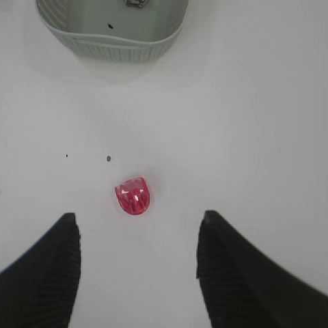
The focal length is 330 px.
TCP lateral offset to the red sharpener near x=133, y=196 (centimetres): left 0.1
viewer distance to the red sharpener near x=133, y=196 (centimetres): 38.1
